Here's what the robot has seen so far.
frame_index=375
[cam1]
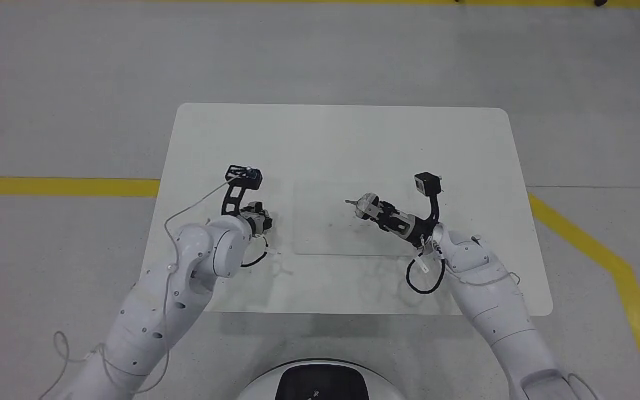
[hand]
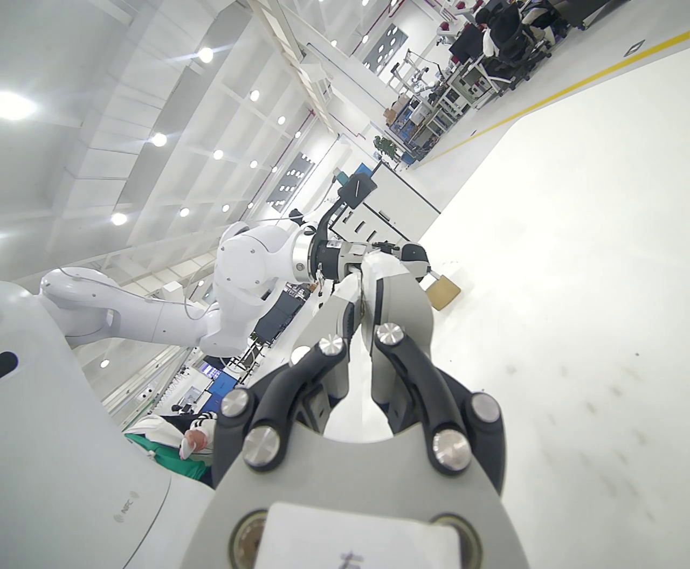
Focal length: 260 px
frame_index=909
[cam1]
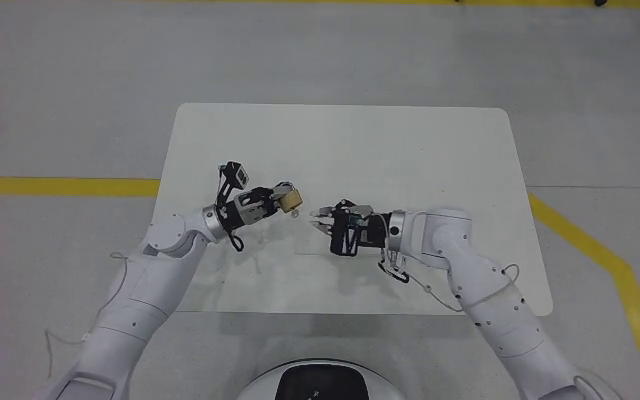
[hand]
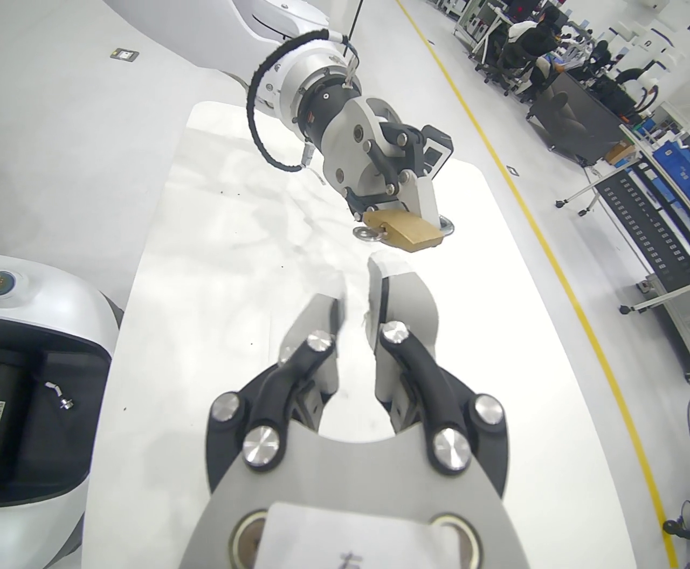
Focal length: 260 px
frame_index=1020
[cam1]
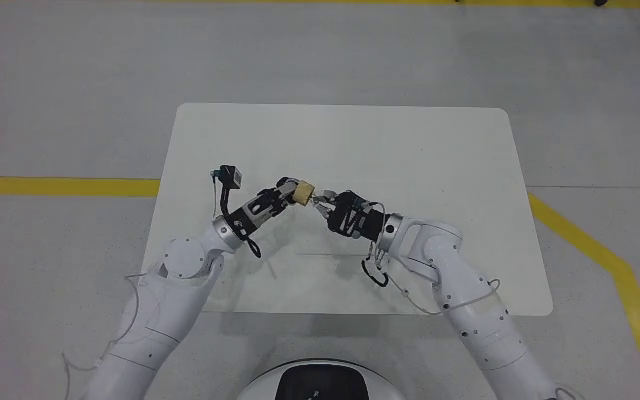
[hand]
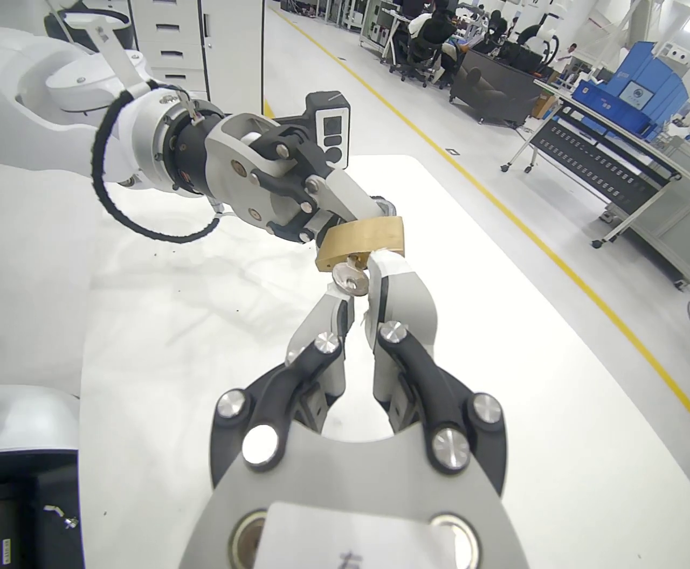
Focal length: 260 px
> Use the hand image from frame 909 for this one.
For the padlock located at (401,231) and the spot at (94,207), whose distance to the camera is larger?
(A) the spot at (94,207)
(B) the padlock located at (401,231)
A
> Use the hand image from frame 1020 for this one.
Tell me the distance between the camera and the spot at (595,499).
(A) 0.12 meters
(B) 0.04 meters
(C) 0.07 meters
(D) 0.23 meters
D
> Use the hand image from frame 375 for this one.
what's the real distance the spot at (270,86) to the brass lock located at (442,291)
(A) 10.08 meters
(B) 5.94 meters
B
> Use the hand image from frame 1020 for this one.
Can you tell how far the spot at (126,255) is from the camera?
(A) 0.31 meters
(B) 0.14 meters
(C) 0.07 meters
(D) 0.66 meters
A
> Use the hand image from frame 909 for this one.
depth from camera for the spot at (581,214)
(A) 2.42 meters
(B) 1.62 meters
A
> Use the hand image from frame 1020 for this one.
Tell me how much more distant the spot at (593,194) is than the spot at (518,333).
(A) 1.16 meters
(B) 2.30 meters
B
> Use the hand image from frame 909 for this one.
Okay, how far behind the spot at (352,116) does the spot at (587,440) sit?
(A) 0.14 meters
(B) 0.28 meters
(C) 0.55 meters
A
